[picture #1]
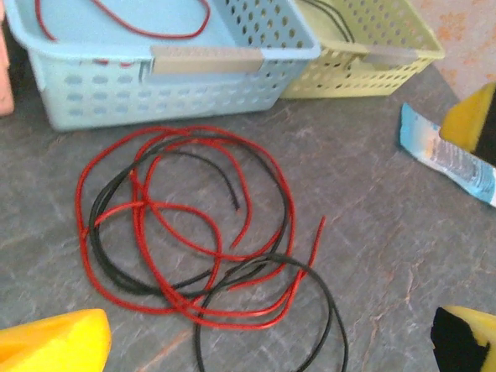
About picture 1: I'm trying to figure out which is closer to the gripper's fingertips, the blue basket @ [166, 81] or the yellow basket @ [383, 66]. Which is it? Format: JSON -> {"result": "blue basket"}
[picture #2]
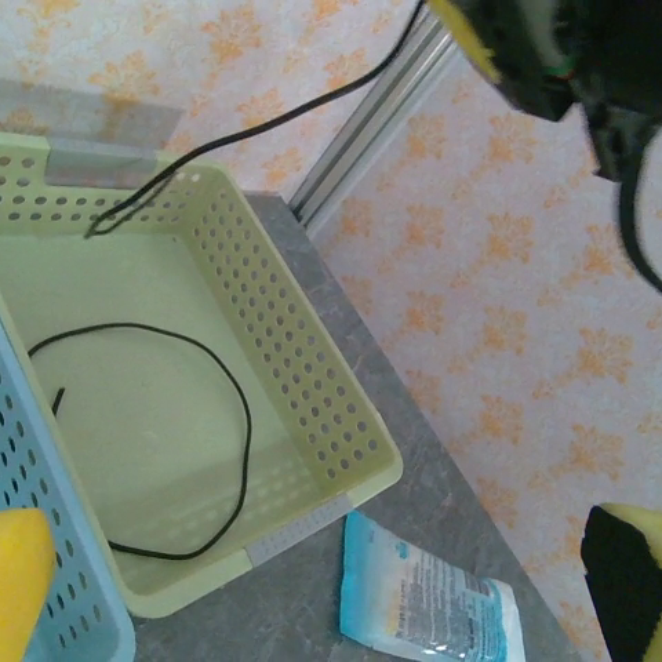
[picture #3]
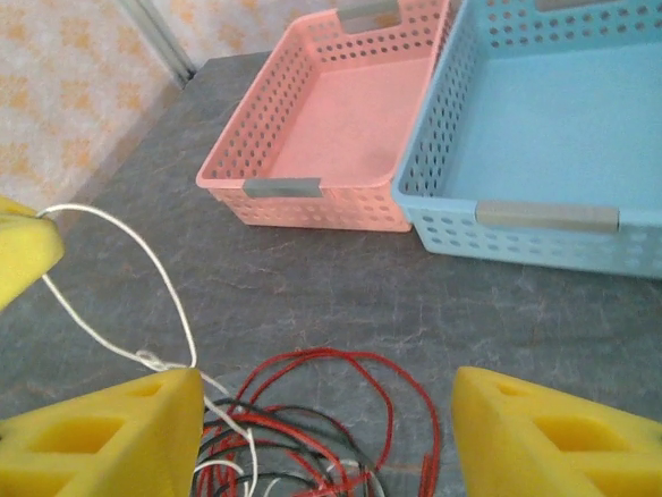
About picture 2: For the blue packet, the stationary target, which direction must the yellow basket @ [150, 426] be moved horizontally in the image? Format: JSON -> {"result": "right"}
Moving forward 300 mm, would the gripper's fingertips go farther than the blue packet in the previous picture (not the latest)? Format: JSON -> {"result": true}
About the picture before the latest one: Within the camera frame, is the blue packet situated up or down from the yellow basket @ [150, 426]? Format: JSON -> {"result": "down"}
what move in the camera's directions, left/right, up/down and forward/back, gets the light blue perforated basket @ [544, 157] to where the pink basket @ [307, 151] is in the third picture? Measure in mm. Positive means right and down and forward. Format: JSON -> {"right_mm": -217, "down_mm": -25, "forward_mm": 133}
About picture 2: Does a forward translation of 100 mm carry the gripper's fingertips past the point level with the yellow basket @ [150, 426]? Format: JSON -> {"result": false}
